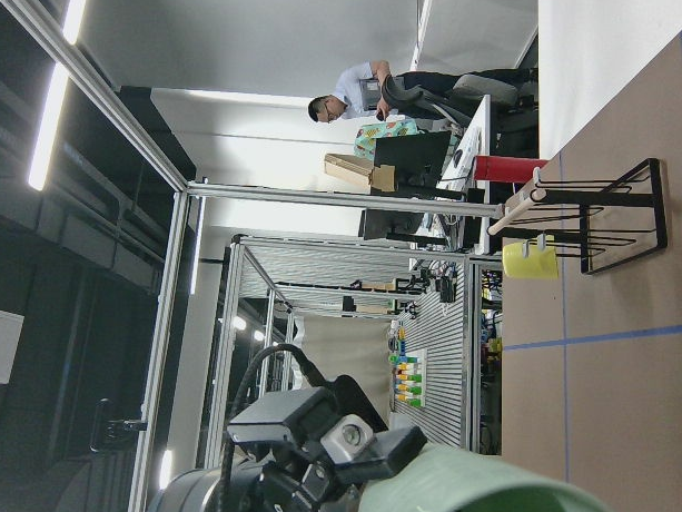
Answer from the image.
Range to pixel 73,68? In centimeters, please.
about 84.3 cm

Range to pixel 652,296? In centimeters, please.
about 71.8 cm

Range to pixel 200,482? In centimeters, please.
about 39.9 cm

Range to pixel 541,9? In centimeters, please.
about 155.5 cm

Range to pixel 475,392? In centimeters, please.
about 191.3 cm

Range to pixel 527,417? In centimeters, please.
about 117.0 cm

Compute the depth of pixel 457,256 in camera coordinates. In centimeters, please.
about 205.1 cm

